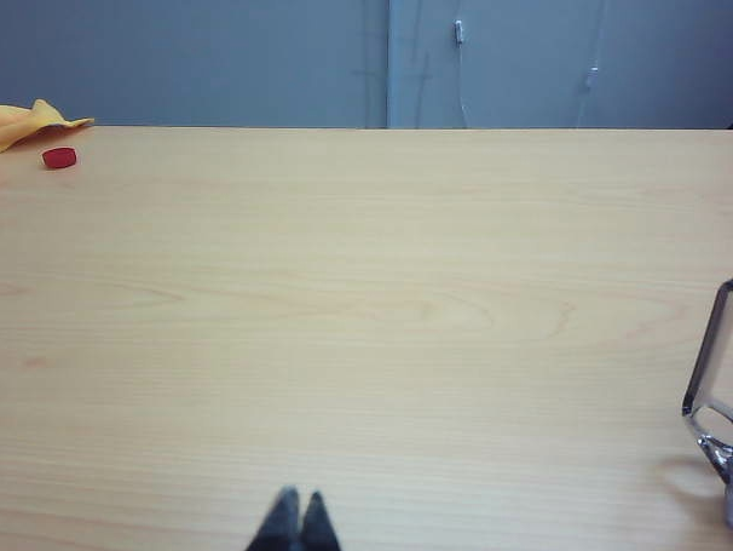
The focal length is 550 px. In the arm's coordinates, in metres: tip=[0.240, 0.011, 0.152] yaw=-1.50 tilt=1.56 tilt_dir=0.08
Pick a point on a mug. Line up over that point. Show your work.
Mug: at (711, 388)
Spot straight below the gripper: below the image
Error right in the image: about 0.166 m
Error up in the image: about 0.133 m
Image right, in the arm's axes = (cos(yaw), sin(yaw)) = (cos(-1.50), sin(-1.50)) = (0.071, -0.997)
Image up, in the arm's axes = (-sin(yaw), cos(yaw)) = (0.997, 0.071)
Move = error right * image right + error up * image up = 0.166 * (0.071, -0.997) + 0.133 * (0.997, 0.071) = (0.144, -0.156) m
Goal = tip + move = (0.240, 0.011) + (0.144, -0.156) = (0.384, -0.145) m
Distance to move = sqrt(0.144^2 + (-0.156)^2) = 0.212 m
Lined up before the move (within 0.02 m)? 0.212 >= 0.02, so no
